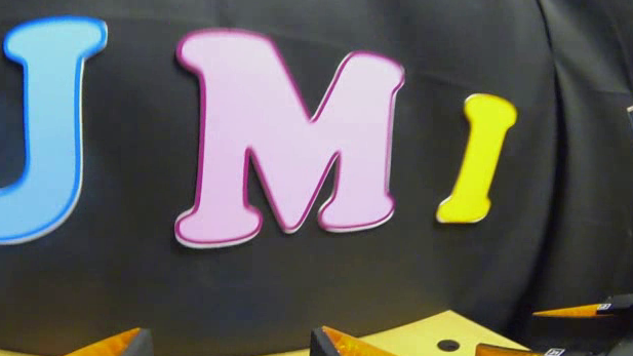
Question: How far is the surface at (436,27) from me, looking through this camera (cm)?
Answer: 55.1 centimetres

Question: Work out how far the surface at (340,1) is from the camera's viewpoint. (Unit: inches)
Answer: 18.2 inches

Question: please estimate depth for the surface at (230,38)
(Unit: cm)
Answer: 38.2 centimetres

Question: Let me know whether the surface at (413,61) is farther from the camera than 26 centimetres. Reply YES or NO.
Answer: YES

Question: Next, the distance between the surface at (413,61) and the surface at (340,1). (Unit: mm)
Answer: 169 millimetres

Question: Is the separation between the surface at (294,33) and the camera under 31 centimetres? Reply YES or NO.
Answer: NO

